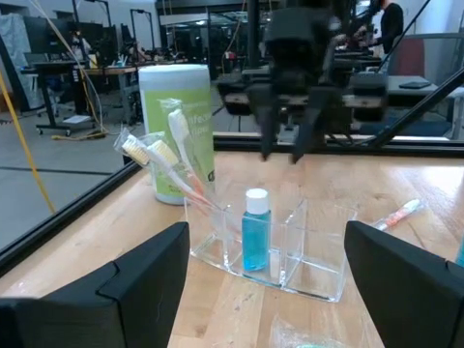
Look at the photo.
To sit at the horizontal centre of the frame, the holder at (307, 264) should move left.
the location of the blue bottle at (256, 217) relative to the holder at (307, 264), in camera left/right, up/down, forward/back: 2.5 inches left, 2.4 inches up and 1.2 inches back
